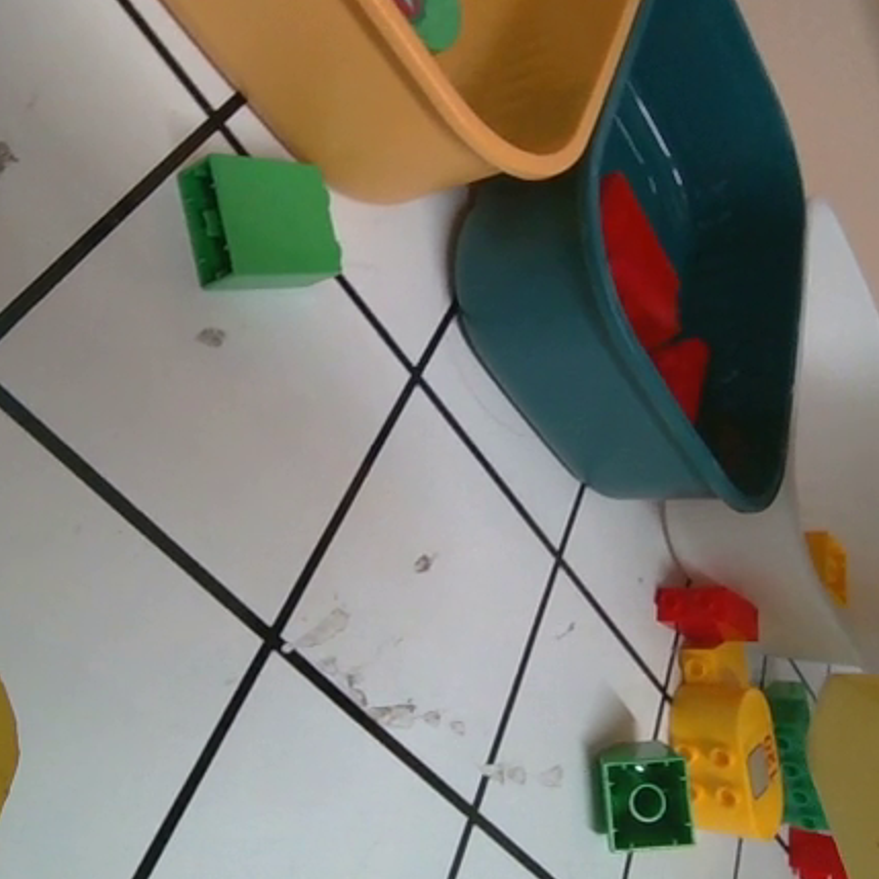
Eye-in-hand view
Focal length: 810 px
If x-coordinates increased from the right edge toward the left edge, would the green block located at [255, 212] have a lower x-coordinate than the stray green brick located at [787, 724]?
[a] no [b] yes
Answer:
a
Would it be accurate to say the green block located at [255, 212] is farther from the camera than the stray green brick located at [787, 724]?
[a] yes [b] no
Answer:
b
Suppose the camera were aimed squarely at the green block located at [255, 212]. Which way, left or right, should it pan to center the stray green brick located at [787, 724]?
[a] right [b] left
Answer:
a
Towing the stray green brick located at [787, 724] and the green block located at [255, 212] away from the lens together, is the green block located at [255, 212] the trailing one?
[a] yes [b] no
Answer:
a
